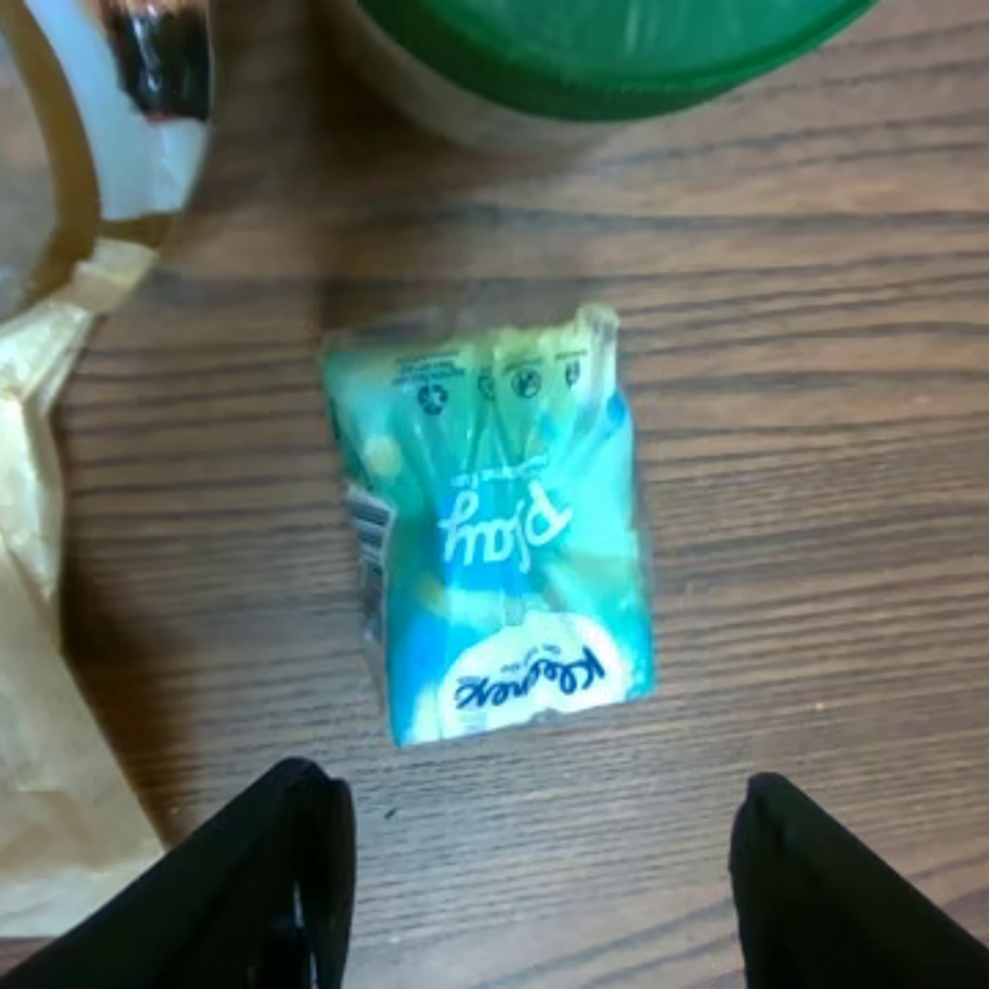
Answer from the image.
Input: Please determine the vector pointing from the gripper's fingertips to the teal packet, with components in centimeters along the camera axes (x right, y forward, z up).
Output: [-0.8, 4.4, 4.7]
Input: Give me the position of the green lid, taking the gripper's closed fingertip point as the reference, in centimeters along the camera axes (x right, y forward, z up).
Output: [0.4, -1.7, 7.2]
